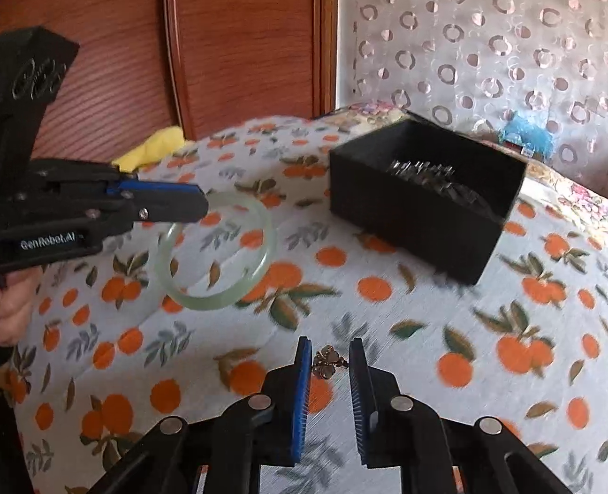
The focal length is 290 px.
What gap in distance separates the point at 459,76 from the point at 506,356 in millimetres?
2036

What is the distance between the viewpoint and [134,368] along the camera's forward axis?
142 mm

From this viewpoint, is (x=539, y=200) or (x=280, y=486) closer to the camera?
(x=280, y=486)

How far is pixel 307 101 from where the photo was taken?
1.248m

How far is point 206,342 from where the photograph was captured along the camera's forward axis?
0.506 ft

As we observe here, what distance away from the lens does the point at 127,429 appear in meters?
0.114

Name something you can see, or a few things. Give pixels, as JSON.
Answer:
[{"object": "pale green bangle", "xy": [221, 250]}, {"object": "small bronze flower-shaped trinket", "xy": [327, 361]}]

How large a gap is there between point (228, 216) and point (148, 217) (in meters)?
0.108

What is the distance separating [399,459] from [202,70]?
103.8cm

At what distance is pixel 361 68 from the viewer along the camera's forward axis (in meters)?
1.903

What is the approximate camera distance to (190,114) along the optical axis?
83.0cm

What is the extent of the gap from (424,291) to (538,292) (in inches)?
3.73

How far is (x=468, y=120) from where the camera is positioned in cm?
162.2

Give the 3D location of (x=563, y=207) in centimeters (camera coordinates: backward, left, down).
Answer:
(-73.8, -94.4, -18.0)

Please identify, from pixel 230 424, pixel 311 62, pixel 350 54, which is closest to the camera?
pixel 230 424

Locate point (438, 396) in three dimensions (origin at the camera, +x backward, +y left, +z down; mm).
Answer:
(-119, -67, 74)

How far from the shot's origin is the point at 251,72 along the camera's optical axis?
940 mm

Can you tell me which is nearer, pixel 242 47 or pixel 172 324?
pixel 172 324
